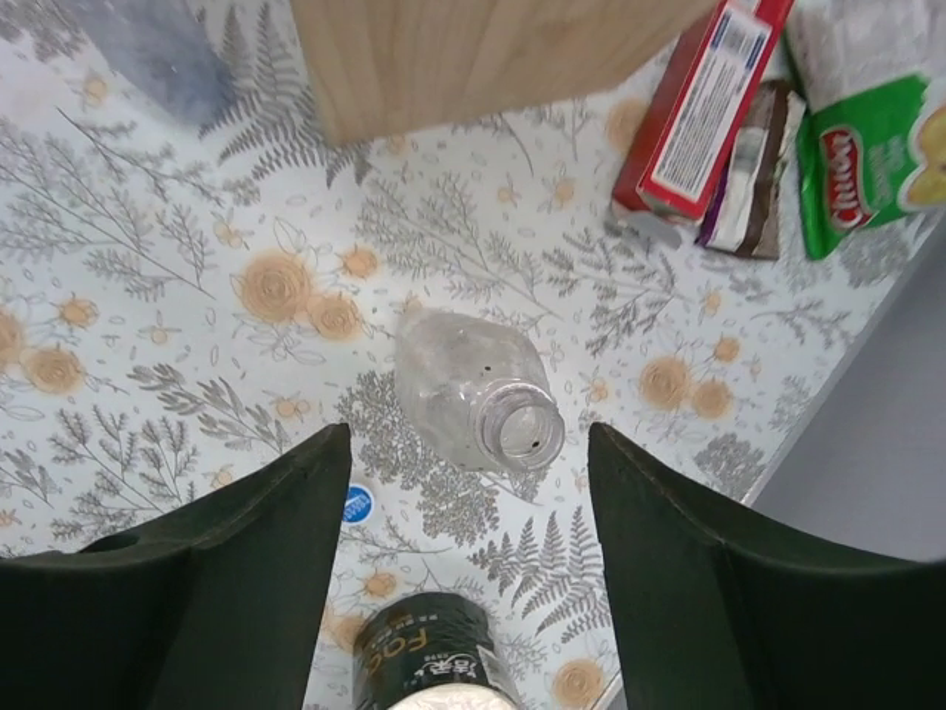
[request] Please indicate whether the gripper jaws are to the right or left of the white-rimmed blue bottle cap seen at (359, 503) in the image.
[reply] right
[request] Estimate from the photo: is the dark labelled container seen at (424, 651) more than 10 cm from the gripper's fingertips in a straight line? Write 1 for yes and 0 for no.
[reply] 1
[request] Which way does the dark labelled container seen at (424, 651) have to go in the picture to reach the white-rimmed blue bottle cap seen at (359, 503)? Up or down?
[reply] up
